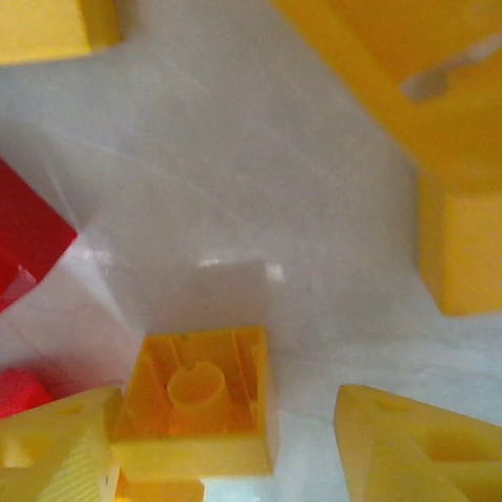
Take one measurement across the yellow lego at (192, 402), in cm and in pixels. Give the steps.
Physical span ≈ 3.2 cm
Edges: (187, 333), (199, 477)
Span in pixels = √((199 − 187)² + (477 − 333)²) = 144 px
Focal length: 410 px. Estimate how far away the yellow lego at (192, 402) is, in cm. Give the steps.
Depth = focal length × physical span ÷ span in pixels = 410 × 3.2 ÷ 144 = 9.1 cm
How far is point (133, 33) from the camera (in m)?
0.07
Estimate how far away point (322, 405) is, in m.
0.12
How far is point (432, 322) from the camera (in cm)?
9.7
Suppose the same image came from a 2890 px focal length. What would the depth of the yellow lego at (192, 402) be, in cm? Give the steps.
Depth = focal length × physical span ÷ span in pixels = 2890 × 3.2 ÷ 144 = 64.2 cm
